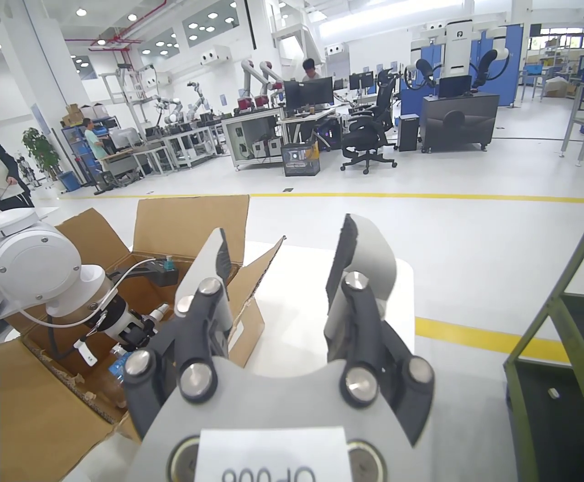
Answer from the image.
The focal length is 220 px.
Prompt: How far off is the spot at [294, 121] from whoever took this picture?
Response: From the lens, the spot at [294, 121] is about 116.4 in away.

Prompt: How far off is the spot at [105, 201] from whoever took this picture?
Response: From the lens, the spot at [105, 201] is about 159.6 in away.

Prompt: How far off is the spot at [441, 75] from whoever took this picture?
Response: From the lens, the spot at [441, 75] is about 107.8 in away.

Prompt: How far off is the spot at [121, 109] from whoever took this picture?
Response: From the lens, the spot at [121, 109] is about 228.5 in away.

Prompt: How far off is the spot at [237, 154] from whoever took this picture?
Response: From the lens, the spot at [237, 154] is about 153.1 in away.

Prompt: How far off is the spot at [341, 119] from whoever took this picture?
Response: From the lens, the spot at [341, 119] is about 148.2 in away.

